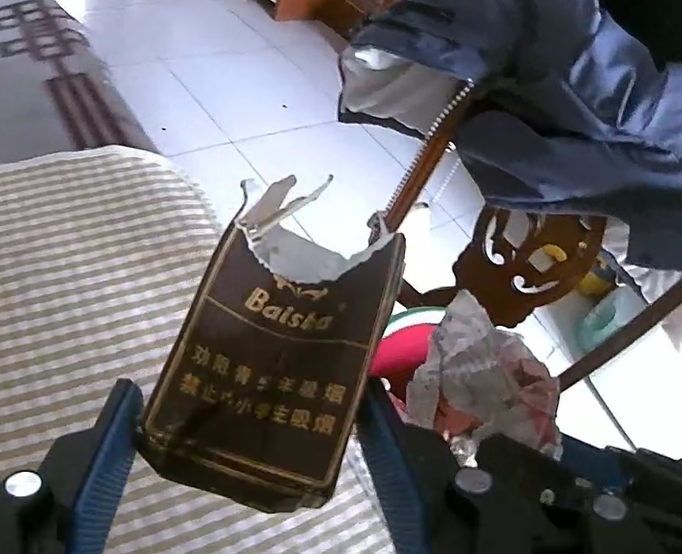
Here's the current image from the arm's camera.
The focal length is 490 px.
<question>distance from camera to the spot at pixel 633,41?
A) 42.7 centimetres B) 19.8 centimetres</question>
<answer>A</answer>
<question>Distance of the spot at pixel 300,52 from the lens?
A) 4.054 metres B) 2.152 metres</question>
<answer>B</answer>
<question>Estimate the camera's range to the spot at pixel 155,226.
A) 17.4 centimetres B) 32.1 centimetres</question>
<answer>B</answer>
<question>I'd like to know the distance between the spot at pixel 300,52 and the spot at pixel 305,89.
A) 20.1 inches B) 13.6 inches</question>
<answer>B</answer>
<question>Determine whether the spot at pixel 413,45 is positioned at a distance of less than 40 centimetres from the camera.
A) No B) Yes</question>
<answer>A</answer>
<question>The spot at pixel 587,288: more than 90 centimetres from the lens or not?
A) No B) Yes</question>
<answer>B</answer>
